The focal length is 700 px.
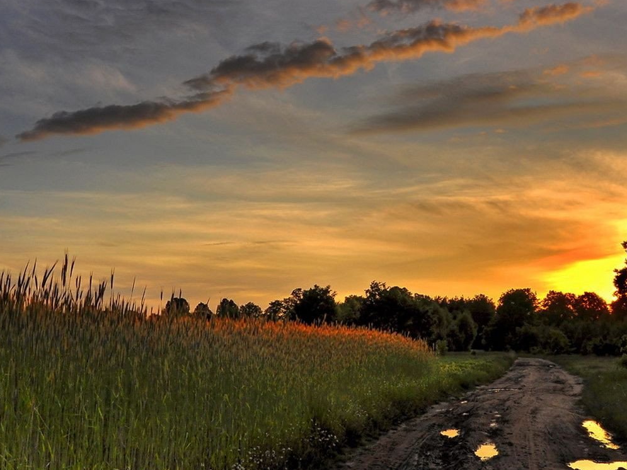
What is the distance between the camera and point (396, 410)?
1909 cm

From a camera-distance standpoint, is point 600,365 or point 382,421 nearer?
point 382,421

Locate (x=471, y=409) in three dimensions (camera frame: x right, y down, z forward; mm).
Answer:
(4797, 5336, 21754)

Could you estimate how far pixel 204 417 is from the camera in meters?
9.93

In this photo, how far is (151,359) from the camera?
10.1m

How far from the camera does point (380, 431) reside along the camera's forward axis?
648 inches

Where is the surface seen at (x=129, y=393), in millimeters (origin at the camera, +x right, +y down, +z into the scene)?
(-2397, 2067, 9021)

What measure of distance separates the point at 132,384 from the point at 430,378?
2082 centimetres

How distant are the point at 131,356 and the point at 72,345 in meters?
1.07

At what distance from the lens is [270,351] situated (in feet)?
50.4

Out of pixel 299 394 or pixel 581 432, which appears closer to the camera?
pixel 299 394

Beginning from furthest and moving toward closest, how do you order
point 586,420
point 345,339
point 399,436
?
point 345,339 → point 586,420 → point 399,436

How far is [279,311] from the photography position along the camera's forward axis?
200ft

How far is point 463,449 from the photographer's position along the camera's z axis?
14.2m

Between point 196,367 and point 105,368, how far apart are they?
8.17 ft

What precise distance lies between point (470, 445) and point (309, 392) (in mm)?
3476

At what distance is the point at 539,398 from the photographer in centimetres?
2602

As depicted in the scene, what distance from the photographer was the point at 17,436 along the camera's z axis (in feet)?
21.2

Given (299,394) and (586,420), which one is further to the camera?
(586,420)

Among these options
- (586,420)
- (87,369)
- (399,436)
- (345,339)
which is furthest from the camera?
(345,339)

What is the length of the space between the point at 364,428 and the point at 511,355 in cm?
6152

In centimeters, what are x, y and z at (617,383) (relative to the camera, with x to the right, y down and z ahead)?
(1327, 652, 3154)

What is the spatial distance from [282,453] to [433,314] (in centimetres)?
5452
